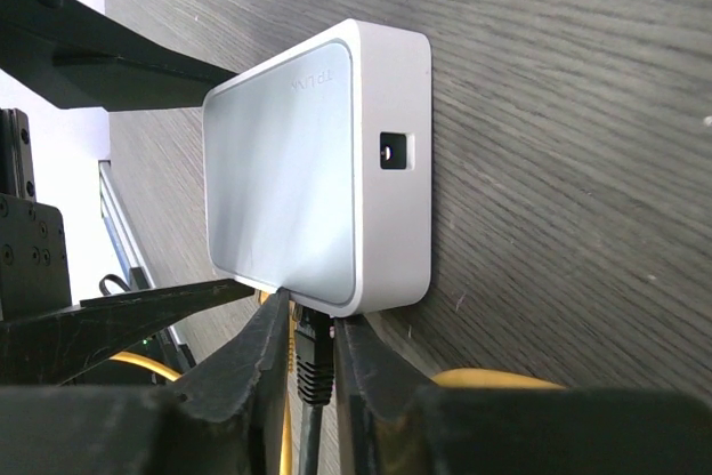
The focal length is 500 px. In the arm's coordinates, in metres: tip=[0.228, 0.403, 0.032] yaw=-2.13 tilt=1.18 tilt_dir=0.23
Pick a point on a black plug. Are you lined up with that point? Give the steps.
Black plug: pixel (313, 359)
Going straight down, the gripper lands at: (312, 307)
Error right in the picture ≈ 0.009 m
Error up in the picture ≈ -0.012 m
Picture right, in the arm's axes = (cos(yaw), sin(yaw)) = (cos(-2.13), sin(-2.13)) = (-0.531, -0.848)
Picture up, in the arm's axes = (-sin(yaw), cos(yaw)) = (0.848, -0.531)
Move = error right × picture right + error up × picture up = 0.009 × (-0.531, -0.848) + (-0.012) × (0.848, -0.531) = (-0.015, -0.001) m
Target = tip + move = (0.228, 0.403) + (-0.015, -0.001) = (0.213, 0.402) m
Length of the move = √((-0.015)² + (-0.001)²) = 0.015 m
Lined up (within 0.02 m)? 0.015 < 0.02, so yes
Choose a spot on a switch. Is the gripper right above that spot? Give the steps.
Switch: pixel (292, 180)
Going straight down, the gripper lands at: (312, 307)
Error right in the picture ≈ 0.006 m (measured parallel to the ground, though from here the point appears left of the landing spot)
Error up in the picture ≈ 0.038 m
Picture right, in the arm's axes = (cos(yaw), sin(yaw)) = (cos(-2.13), sin(-2.13)) = (-0.531, -0.848)
Picture up, in the arm's axes = (-sin(yaw), cos(yaw)) = (0.848, -0.531)
Move = error right × picture right + error up × picture up = 0.006 × (-0.531, -0.848) + 0.038 × (0.848, -0.531) = (0.029, -0.025) m
Target = tip + move = (0.228, 0.403) + (0.029, -0.025) = (0.257, 0.378) m
Length of the move = √(0.029² + (-0.025)²) = 0.038 m
Lined up (within 0.02 m)? 0.038 ≥ 0.02, so no
